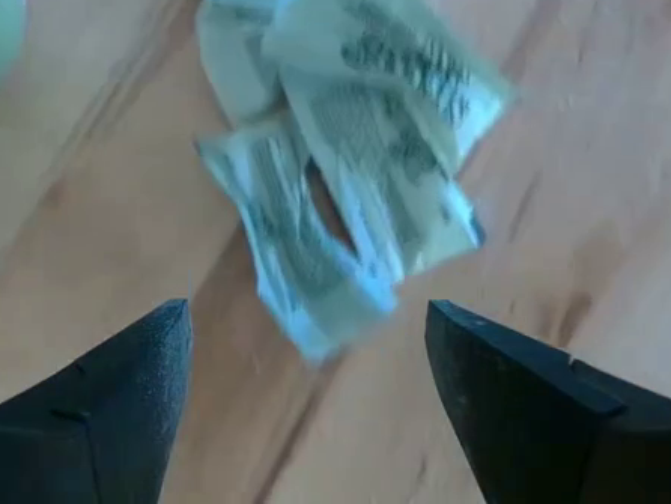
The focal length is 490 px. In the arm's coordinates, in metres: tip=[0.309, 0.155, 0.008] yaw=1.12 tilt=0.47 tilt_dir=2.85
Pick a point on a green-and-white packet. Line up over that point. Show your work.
Green-and-white packet: at (325, 298)
Where the gripper would land: (313, 316)
Error right in the image ≈ 0.003 m
Error up in the image ≈ 0.005 m
Image right, in the arm's axes = (cos(yaw), sin(yaw)) = (cos(1.12), sin(1.12)) = (0.436, 0.900)
Image up, in the arm's axes = (-sin(yaw), cos(yaw)) = (-0.900, 0.436)
Move = error right * image right + error up * image up = 0.003 * (0.436, 0.900) + 0.005 * (-0.900, 0.436) = (-0.003, 0.005) m
New position = tip + move = (0.309, 0.155) + (-0.003, 0.005) = (0.306, 0.160) m
Length of the move = sqrt((-0.003)^2 + 0.005^2) = 0.006 m
Lined up before moving (within 0.02 m)? 0.006 < 0.02, so yes
